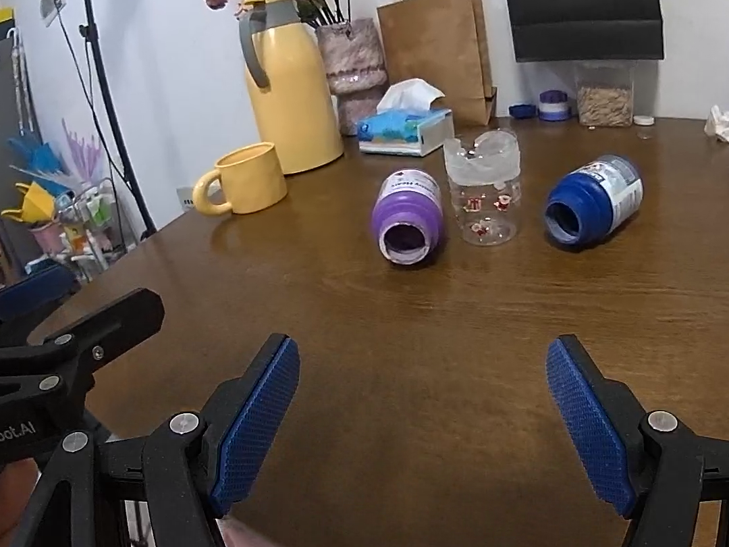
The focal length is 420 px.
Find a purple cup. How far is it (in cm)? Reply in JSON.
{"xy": [410, 219], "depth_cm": 33.6}
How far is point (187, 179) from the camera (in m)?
1.284
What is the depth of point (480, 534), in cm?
14.9
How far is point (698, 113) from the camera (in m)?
0.659
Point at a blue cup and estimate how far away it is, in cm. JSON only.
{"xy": [592, 202], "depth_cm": 31.5}
